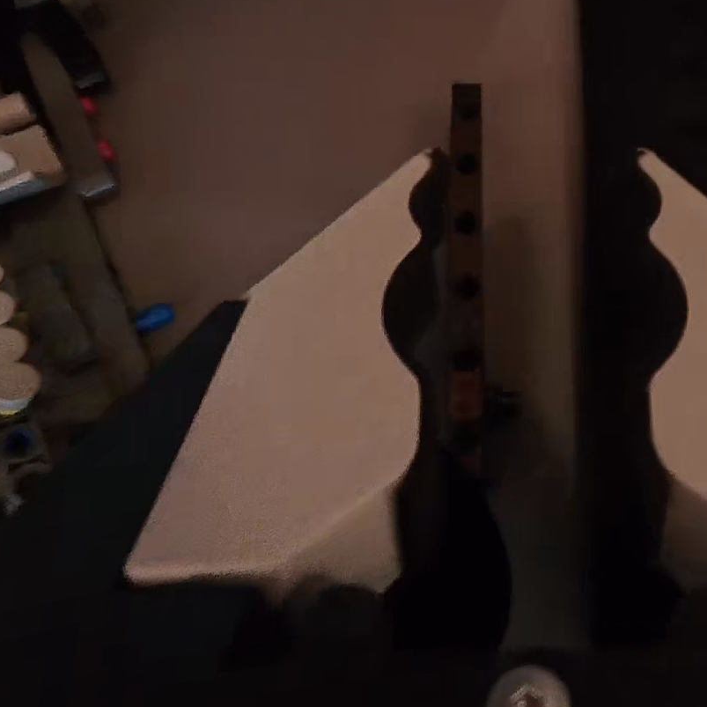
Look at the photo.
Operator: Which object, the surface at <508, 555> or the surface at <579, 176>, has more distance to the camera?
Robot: surface at <579, 176>
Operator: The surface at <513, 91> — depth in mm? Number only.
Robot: 200
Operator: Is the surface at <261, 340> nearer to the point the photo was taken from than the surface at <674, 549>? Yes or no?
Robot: no
